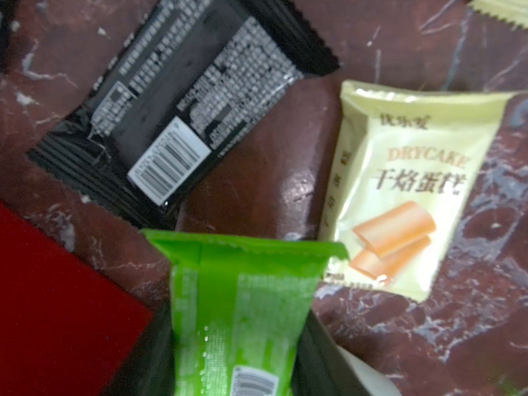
Operator: Using column numbers that increase to the right, is the column of the cream packet seen at 403,190 the smaller number compared with the black packet seen at 187,100?
Robot: no
Operator: Suppose the robot spins its wrist half a turn around the camera's viewing axis. Would the cream packet seen at 403,190 then appear left or right of the black packet seen at 187,100?
Robot: left
